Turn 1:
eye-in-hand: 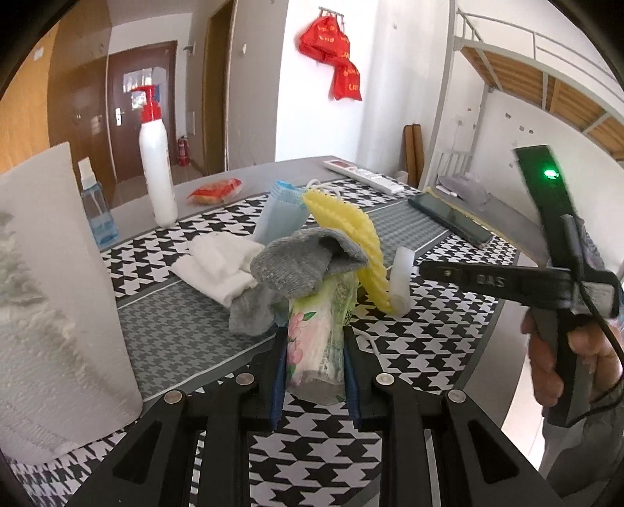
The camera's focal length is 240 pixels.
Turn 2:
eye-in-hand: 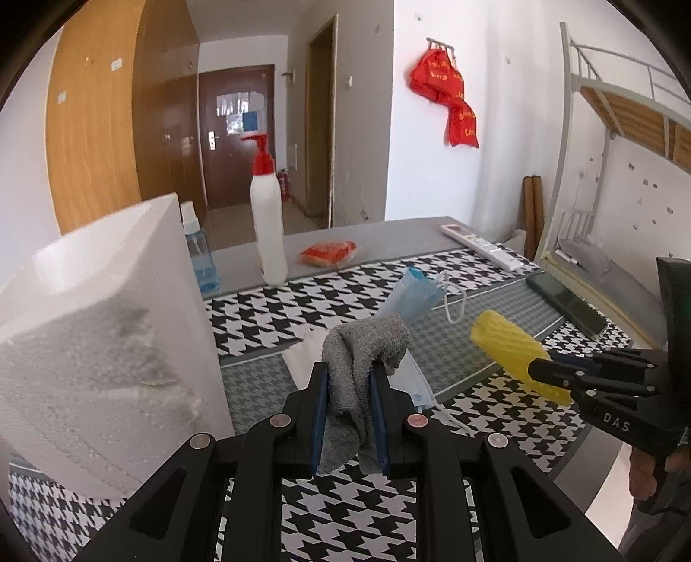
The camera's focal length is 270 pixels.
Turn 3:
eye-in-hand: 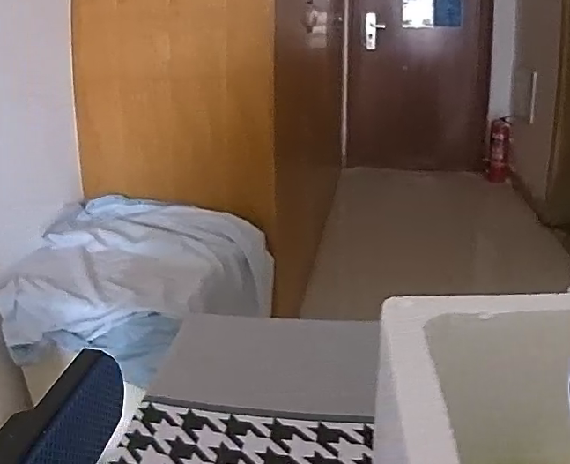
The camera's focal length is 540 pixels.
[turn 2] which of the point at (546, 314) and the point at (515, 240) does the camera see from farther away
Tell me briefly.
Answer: The point at (515, 240), by depth.
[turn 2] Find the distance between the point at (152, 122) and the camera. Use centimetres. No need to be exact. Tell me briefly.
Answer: Maybe 95cm.
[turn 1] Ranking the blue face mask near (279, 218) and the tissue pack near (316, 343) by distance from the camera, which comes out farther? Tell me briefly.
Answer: the blue face mask
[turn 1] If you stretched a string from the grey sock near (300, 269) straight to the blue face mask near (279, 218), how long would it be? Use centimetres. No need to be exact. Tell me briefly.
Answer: That's roughly 10cm.
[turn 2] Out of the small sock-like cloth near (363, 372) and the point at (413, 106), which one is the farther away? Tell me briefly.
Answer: My answer is the point at (413, 106).
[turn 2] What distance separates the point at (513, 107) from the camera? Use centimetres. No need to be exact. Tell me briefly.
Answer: Looks like 125cm.
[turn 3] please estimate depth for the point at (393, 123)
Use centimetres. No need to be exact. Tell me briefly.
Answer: Around 376cm.
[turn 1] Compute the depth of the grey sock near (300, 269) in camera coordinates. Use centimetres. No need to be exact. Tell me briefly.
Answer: Around 11cm.
